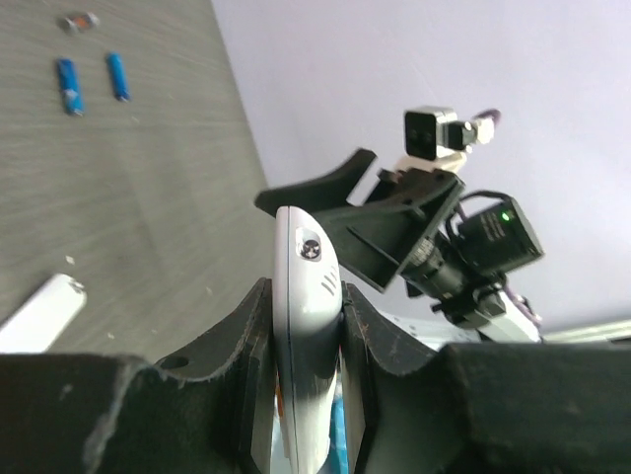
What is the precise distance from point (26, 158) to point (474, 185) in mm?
701

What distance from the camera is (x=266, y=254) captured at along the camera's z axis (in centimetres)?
65.2

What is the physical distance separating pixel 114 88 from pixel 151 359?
244 millimetres

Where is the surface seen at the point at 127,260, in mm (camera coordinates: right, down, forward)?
(-155, 17, 316)

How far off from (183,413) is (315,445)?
12.1 centimetres

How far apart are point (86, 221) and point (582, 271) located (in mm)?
856

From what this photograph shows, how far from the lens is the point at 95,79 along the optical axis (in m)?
0.330

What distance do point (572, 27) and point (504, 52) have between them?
113 mm

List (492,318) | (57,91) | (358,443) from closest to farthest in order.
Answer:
(358,443)
(57,91)
(492,318)

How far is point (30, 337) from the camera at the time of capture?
218mm

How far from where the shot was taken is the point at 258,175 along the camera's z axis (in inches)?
28.28

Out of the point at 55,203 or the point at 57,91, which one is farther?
the point at 57,91

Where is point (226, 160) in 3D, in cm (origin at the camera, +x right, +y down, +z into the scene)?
(-13.5, -11.7, 57.7)

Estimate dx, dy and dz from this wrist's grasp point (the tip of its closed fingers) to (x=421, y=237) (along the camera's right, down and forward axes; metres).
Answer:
(0.077, -0.019, 0.122)

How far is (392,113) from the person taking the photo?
0.719 m

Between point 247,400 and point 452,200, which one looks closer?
point 247,400

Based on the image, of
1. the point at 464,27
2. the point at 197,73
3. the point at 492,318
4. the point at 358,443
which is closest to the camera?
the point at 358,443

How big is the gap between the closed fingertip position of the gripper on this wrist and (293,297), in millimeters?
48

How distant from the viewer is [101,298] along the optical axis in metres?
0.279

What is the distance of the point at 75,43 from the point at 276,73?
44.7 centimetres

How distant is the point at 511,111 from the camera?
701 millimetres

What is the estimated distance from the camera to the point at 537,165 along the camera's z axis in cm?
72.1

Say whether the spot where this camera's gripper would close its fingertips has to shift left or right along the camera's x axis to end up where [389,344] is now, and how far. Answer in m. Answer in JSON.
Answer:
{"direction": "right", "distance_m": 0.019}

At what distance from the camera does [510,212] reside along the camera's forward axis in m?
0.317

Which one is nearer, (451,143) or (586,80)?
(451,143)

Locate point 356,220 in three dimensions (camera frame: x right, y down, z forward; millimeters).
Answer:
(26, -12, 257)

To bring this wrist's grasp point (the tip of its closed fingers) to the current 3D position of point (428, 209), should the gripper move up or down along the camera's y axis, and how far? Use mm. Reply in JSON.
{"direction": "up", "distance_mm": 39}
